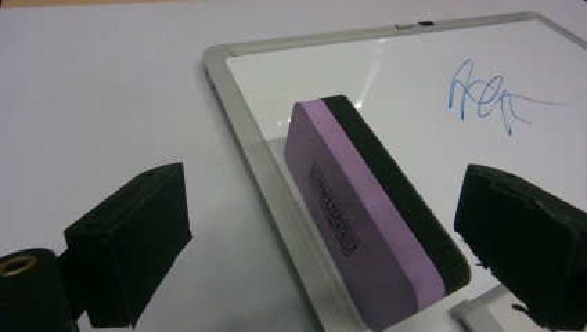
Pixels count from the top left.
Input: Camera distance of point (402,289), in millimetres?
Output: 109
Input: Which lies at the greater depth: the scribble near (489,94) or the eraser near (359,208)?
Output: scribble
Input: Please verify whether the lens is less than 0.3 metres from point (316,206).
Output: yes
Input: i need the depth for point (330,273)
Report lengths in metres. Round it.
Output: 0.15
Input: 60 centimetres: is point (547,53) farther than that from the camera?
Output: no
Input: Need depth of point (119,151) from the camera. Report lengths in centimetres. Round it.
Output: 19
